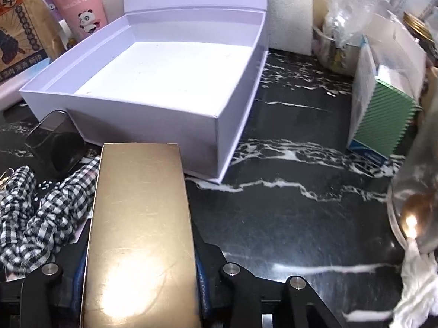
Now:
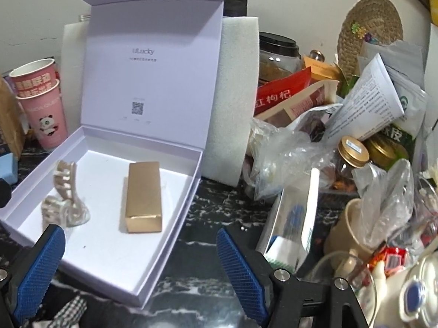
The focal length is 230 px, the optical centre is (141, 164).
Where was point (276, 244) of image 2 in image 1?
[384, 71]
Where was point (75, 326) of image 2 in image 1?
hidden
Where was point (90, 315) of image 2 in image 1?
hidden
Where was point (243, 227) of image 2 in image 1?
[330, 93]
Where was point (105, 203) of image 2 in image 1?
[159, 74]
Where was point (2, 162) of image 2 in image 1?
[38, 66]
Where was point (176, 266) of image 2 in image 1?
[260, 127]
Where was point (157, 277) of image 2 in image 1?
[237, 137]
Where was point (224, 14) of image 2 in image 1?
out of view
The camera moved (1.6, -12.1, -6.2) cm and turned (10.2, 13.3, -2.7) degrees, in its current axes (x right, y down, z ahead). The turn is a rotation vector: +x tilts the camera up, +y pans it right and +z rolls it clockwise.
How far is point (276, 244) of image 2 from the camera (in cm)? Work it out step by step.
In image 1: (384, 71)
Lens distortion: too large to triangulate
Estimated depth ≈ 19.0 cm
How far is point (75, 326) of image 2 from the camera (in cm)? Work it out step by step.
In image 1: hidden, so can't triangulate
Estimated depth ≈ 19.4 cm
